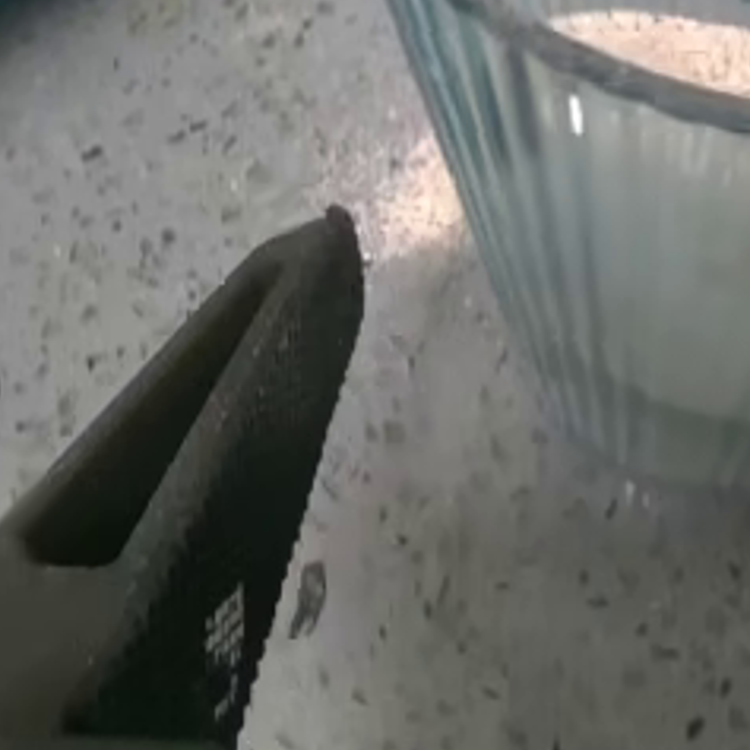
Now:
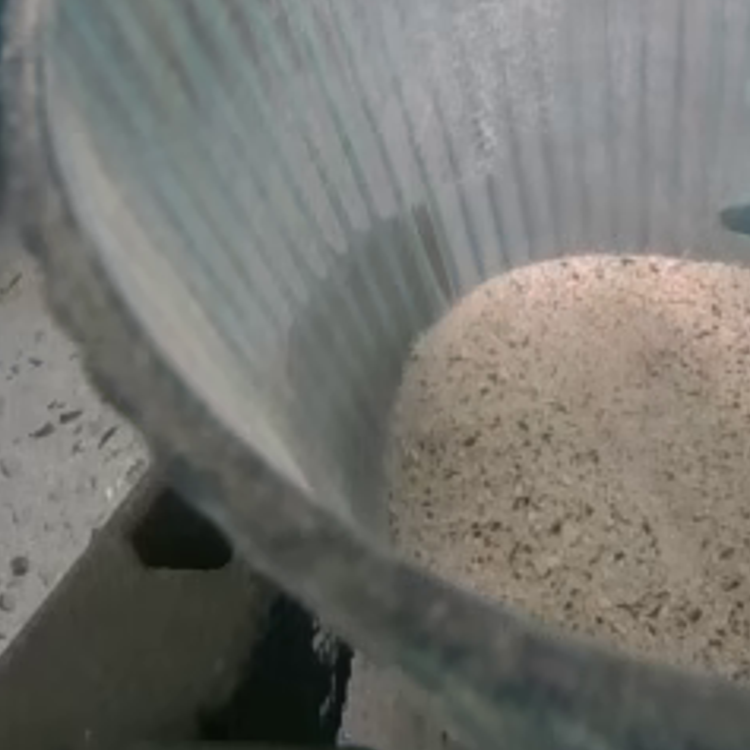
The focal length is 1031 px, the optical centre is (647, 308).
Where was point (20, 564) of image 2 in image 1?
[168, 234]
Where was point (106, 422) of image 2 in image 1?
[227, 131]
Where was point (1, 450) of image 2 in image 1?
[145, 150]
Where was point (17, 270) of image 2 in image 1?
[144, 9]
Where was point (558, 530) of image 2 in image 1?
hidden
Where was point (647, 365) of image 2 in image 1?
hidden
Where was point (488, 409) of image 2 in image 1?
hidden
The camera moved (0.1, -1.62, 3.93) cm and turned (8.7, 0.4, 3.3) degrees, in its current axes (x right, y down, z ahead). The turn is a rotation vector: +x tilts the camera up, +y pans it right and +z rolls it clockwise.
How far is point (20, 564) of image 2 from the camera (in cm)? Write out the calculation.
In image 1: (168, 234)
Lens distortion: too large to triangulate
Depth by eye: about 14.1 cm
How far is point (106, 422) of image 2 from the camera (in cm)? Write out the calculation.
In image 1: (227, 131)
Lens distortion: small
With the camera's turn undone = (227, 131) rotated by (-8.7, -0.4, -3.3) degrees = (219, 313)
Disparity in x = 219 - 106 = 113 px
Pixels from centre = 219 - 647 = -428 px
Depth = (focal length * move right - pixels from centre * move ahead) / disparity = (1031 * 0.1 - (-428) * 3.93) / 113 = (103.1 - (-1682.04)) / 113 = 1785.14 / 113 = 15.8 cm
